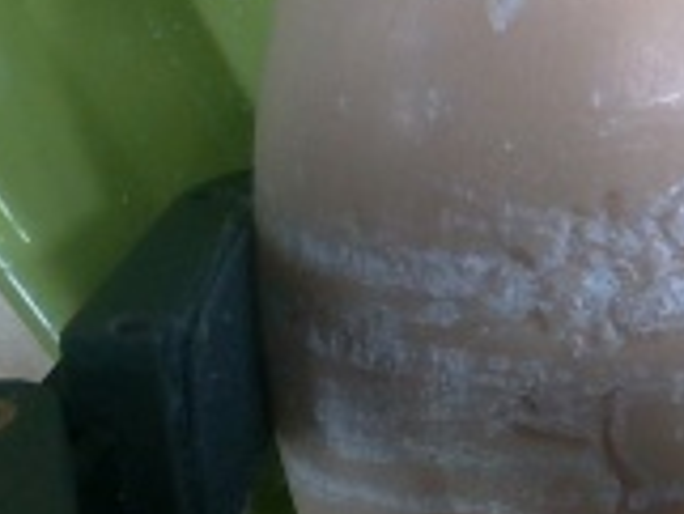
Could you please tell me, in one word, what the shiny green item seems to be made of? Plastic
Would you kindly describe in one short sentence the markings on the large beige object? It has rough, whitish, flaky-looking bands running across it.
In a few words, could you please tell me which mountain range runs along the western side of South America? The Andes
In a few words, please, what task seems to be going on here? Gripping or handling an object
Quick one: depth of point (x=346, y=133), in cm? 7 centimetres
